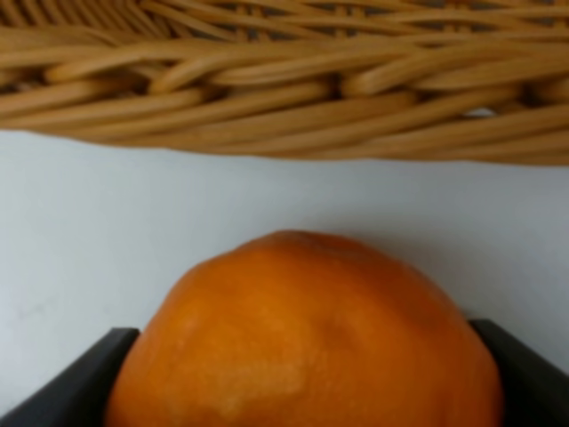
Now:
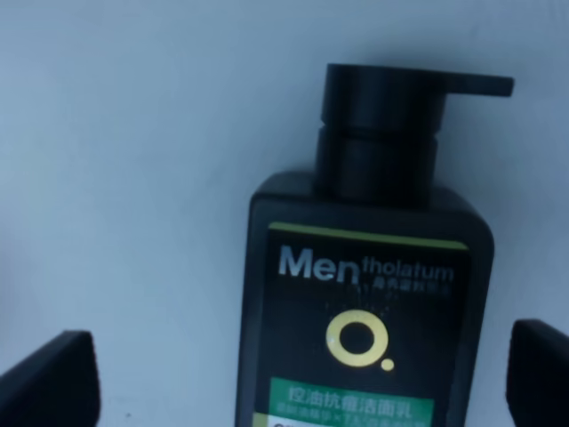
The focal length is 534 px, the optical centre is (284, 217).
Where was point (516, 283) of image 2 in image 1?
out of view
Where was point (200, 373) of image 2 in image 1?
out of view
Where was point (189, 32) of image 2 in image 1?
out of view
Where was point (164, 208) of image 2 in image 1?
out of view
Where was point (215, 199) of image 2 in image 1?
out of view
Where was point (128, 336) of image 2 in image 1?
out of view
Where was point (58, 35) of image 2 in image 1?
out of view
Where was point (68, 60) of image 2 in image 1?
out of view
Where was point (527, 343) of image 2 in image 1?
on the gripper
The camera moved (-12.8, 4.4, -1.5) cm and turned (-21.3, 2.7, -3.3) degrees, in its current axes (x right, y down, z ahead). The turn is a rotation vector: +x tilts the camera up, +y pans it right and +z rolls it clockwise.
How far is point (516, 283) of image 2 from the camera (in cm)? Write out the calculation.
In image 1: out of view, so can't triangulate
Estimated depth ≈ 18.5 cm
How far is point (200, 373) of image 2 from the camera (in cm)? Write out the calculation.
In image 1: out of view, so can't triangulate
Estimated depth ≈ 20.4 cm
